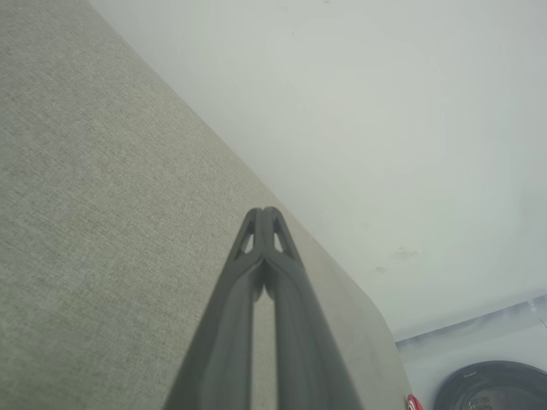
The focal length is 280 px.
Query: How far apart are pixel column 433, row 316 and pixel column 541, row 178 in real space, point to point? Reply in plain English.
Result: The direct distance between pixel column 433, row 316 and pixel column 541, row 178 works out to 0.655 m.
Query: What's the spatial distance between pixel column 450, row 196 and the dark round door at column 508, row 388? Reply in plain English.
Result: The real-world distance between pixel column 450, row 196 and the dark round door at column 508, row 388 is approximately 0.767 m.
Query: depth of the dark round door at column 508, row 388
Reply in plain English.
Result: The depth of the dark round door at column 508, row 388 is 0.941 m.
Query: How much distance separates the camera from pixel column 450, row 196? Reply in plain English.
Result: The distance between the lens and pixel column 450, row 196 is 0.748 m.
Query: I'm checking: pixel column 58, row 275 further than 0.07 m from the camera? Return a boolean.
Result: True
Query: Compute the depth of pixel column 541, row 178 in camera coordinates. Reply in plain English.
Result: Measured from the camera, pixel column 541, row 178 is 0.710 m away.
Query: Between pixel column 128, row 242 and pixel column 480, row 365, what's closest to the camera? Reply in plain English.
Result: Out of pixel column 128, row 242 and pixel column 480, row 365, closest to the camera is pixel column 128, row 242.
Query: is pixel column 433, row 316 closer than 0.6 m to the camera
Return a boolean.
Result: False
